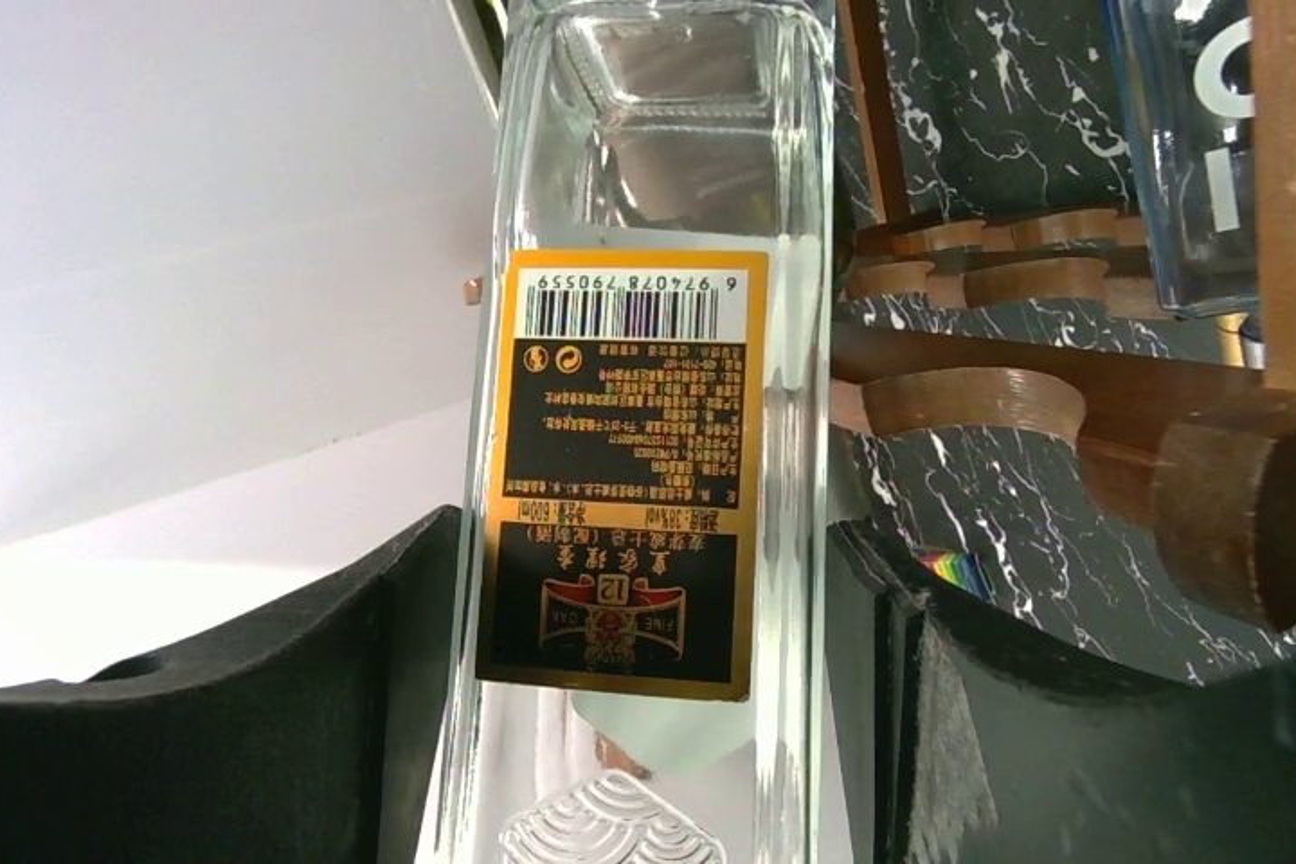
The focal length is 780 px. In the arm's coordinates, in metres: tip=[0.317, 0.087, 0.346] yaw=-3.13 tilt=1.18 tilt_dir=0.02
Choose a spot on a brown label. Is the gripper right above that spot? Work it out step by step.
Brown label: pixel (627, 445)
Going straight down, the gripper lands at: (1032, 398)
Offset right in the picture ≈ 0.002 m
Offset up in the picture ≈ 0.031 m (measured parallel to the ground, though from here the point appears below the landing spot)
Picture right, in the arm's axes = (cos(yaw), sin(yaw)) = (cos(-3.13), sin(-3.13)) = (-1.000, -0.012)
Picture up, in the arm's axes = (-sin(yaw), cos(yaw)) = (0.012, -1.000)
Move = offset right × picture right + offset up × picture up = 0.002 × (-1.000, -0.012) + 0.031 × (0.012, -1.000) = (-0.002, -0.031) m
New position = tip + move = (0.317, 0.087) + (-0.002, -0.031) = (0.315, 0.056) m
Length of the move = √((-0.002)² + (-0.031)²) = 0.031 m
Lined up (within 0.02 m)? 0.031 ≥ 0.02, so no
